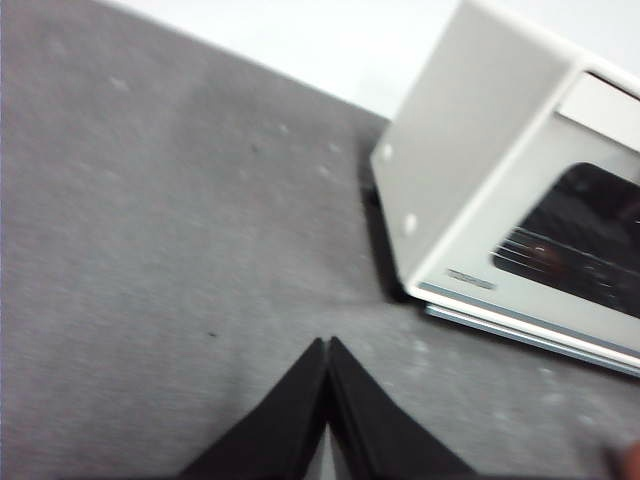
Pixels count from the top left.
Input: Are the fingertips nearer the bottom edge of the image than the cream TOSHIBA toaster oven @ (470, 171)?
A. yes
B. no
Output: A.
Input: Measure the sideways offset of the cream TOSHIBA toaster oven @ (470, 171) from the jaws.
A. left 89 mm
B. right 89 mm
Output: B.
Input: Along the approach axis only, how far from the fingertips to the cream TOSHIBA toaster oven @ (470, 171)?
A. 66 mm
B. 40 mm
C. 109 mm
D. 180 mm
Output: D.
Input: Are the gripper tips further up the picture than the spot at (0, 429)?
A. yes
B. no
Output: A.
